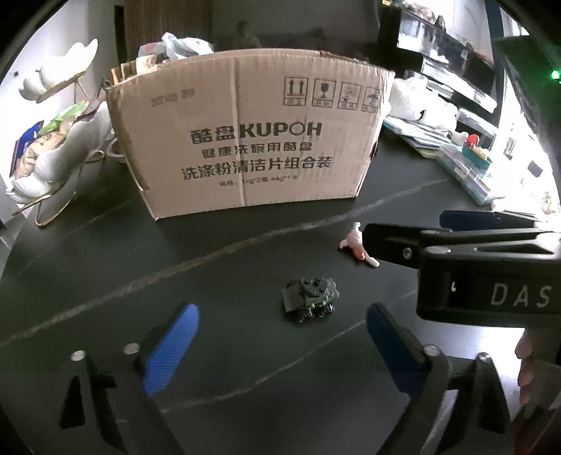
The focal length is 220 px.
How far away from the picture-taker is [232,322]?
0.151 m

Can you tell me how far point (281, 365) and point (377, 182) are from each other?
246 mm

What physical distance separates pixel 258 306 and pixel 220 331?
0.035m

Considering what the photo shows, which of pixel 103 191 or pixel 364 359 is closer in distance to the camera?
pixel 364 359

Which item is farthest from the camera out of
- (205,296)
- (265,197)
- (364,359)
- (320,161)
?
(265,197)

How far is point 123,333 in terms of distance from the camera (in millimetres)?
135

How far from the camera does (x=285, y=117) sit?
0.476 ft

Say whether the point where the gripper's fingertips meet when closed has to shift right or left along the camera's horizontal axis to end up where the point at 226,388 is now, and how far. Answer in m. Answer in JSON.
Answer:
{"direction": "left", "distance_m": 0.037}

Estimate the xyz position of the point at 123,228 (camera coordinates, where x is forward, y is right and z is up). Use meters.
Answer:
(0.202, -0.182, 0.017)

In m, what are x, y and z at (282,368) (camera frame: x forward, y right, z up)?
(0.132, 0.001, -0.087)

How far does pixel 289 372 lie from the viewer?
13.0cm

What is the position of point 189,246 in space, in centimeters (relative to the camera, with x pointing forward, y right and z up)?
(19.1, -8.5, -0.3)

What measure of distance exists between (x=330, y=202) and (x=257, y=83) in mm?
149

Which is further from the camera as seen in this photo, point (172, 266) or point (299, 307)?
point (172, 266)

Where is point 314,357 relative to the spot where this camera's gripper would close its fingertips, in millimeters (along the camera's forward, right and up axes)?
(7, 24, -47)

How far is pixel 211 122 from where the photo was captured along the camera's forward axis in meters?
0.137

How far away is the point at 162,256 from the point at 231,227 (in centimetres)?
7.3

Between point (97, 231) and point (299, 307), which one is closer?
point (299, 307)

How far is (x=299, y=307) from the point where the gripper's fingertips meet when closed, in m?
0.019

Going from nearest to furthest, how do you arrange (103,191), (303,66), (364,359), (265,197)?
(303,66)
(364,359)
(265,197)
(103,191)

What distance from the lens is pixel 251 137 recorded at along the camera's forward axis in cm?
15.5

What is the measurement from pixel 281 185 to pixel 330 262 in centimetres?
8.7

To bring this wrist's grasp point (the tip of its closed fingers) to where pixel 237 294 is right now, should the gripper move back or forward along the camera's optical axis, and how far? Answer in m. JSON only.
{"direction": "forward", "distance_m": 0.035}

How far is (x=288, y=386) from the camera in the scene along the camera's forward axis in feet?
0.407

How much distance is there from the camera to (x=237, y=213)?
218 millimetres

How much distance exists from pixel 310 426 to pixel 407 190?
295 millimetres

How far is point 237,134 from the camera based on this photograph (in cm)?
15.1
